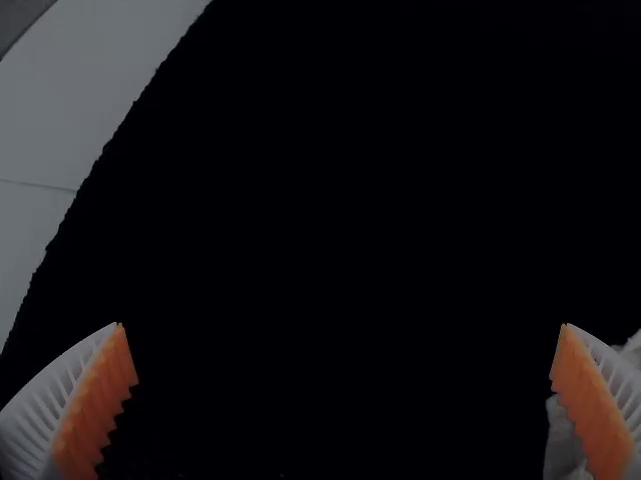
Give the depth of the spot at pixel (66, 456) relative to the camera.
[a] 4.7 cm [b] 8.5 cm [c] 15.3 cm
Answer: [b]
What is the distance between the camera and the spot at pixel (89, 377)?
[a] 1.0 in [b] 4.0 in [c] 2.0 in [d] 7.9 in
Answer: [b]
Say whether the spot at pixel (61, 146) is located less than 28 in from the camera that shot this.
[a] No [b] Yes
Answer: [b]
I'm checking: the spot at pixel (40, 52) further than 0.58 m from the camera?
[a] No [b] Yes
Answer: [a]
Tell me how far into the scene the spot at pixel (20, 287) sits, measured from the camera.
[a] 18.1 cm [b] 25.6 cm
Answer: [b]
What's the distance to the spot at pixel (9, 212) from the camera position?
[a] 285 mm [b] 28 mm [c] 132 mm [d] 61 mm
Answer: [a]
